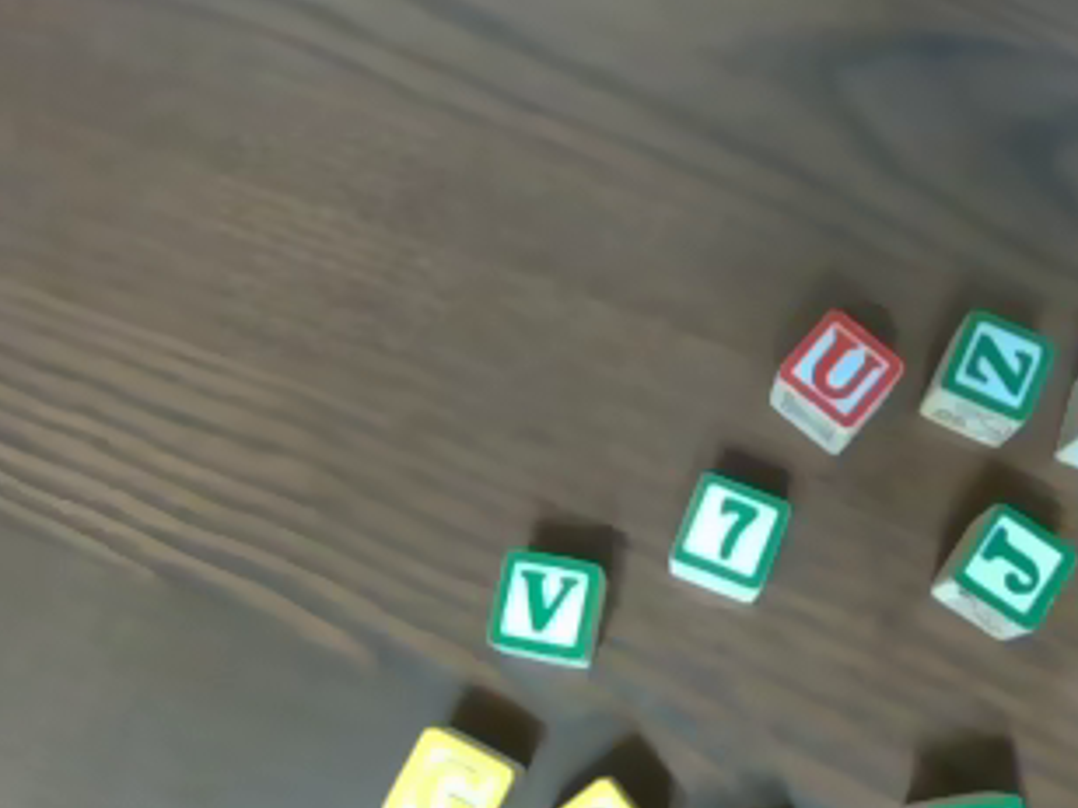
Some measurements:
The green-edged cube at pixel (733, 519) — depth?
Options: 1106 millimeters | 622 millimeters | 197 millimeters | 350 millimeters
-> 350 millimeters
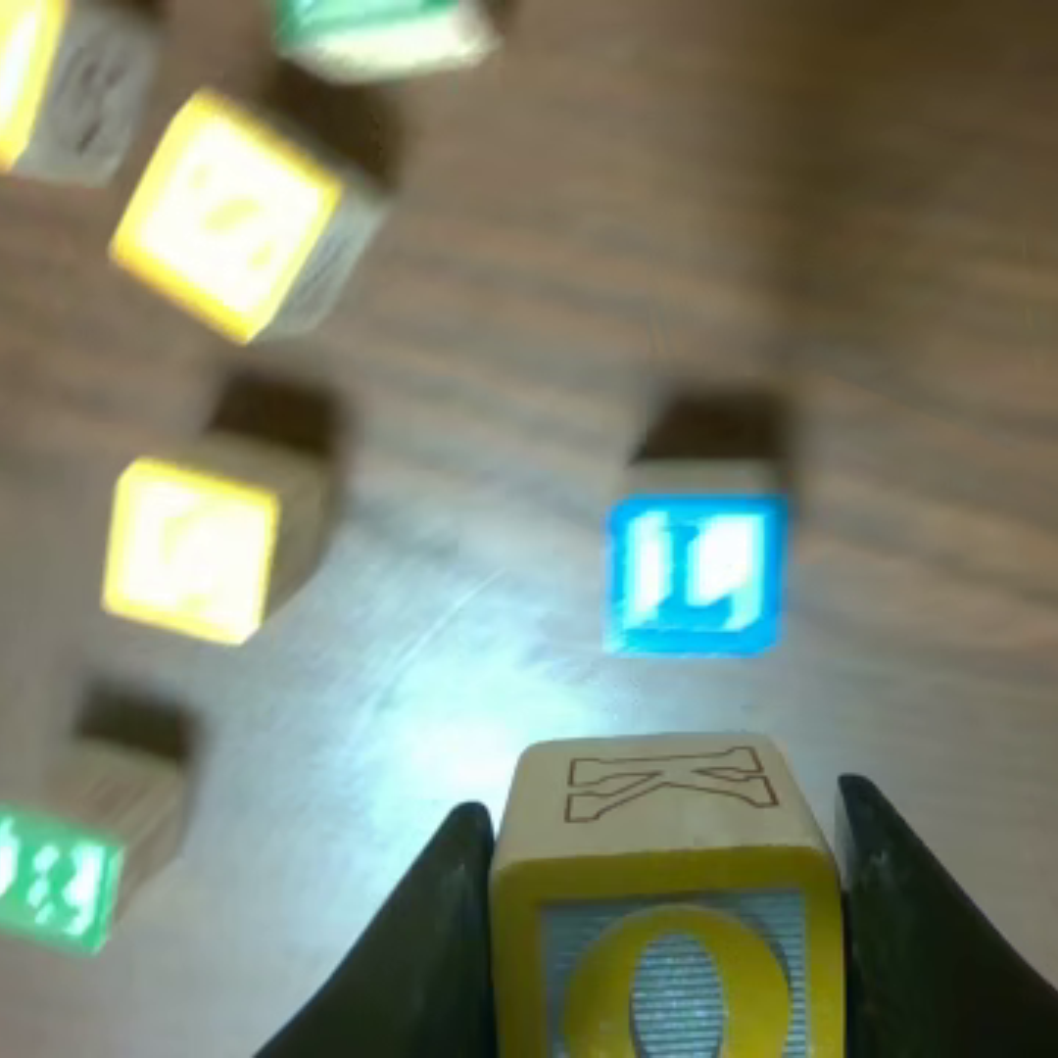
The yellow cube at pixel (662, 868) — depth?
Options: 78 millimeters | 41 millimeters
-> 78 millimeters
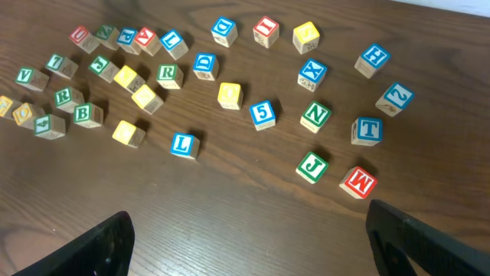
The yellow cube at pixel (230, 95) — depth?
Options: 81 millimeters | 134 millimeters | 365 millimeters | 221 millimeters
-> 365 millimeters
